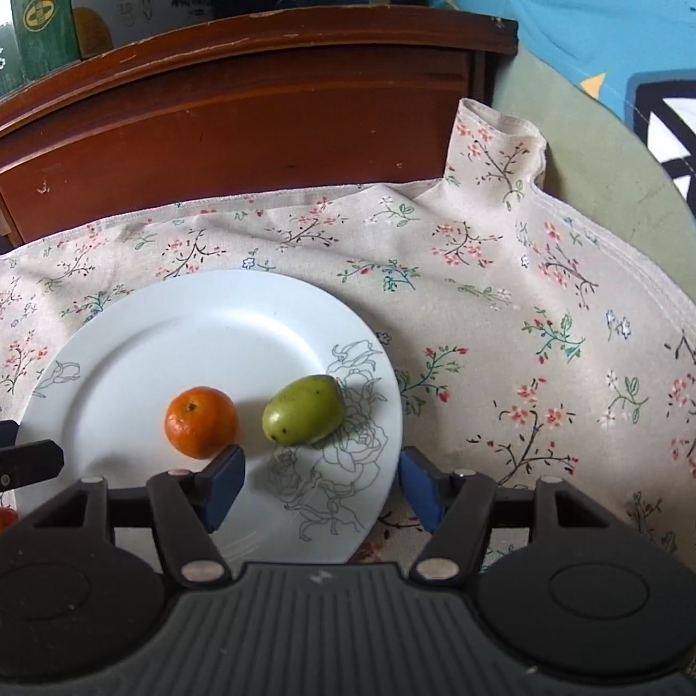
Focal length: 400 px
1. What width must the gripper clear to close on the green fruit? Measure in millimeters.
about 36 millimetres
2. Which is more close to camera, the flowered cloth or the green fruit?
the green fruit
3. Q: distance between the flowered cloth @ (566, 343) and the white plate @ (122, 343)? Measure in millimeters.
about 263 millimetres
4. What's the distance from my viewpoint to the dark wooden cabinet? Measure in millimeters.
about 247 millimetres
